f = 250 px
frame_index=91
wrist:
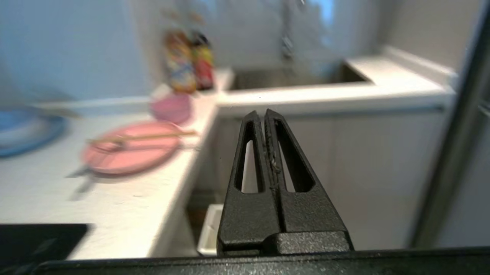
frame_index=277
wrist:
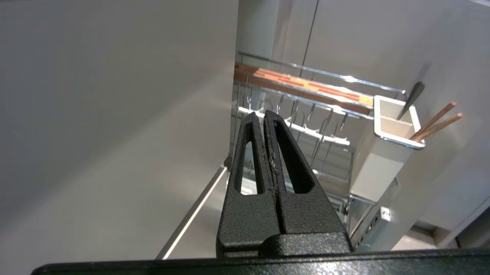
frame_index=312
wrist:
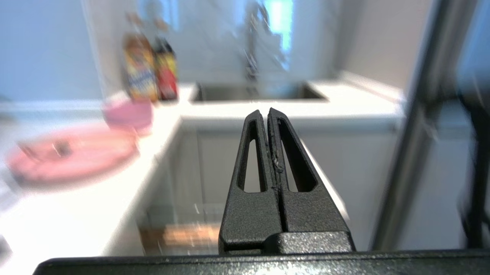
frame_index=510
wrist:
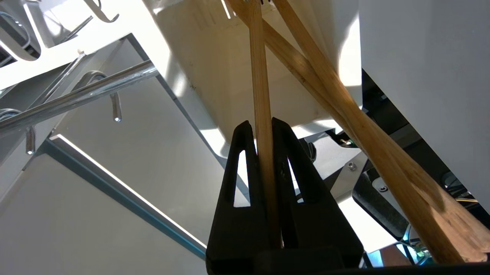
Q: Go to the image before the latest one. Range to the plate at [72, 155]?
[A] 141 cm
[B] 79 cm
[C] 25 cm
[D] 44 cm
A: D
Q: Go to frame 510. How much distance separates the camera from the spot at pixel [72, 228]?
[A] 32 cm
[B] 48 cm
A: A
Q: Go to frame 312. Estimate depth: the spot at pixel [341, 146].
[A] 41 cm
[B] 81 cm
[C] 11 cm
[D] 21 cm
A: B
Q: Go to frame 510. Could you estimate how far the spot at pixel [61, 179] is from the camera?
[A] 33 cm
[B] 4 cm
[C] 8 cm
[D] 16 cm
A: A
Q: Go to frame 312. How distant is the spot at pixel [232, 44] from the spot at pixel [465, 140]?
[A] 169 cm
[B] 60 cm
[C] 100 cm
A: C
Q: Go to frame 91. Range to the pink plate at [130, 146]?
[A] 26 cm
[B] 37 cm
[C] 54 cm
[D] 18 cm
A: C
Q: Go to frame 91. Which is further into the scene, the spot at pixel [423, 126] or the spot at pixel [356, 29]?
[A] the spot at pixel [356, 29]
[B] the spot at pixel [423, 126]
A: A
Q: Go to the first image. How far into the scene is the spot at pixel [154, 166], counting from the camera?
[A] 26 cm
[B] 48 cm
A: B
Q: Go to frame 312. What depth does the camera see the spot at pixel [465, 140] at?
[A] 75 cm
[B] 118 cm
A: A
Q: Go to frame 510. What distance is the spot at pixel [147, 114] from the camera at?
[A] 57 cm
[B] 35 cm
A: A
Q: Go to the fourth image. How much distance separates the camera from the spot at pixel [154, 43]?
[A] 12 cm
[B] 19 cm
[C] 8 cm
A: A
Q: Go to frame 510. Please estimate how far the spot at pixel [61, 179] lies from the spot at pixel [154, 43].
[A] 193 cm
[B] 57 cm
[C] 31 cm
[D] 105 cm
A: C
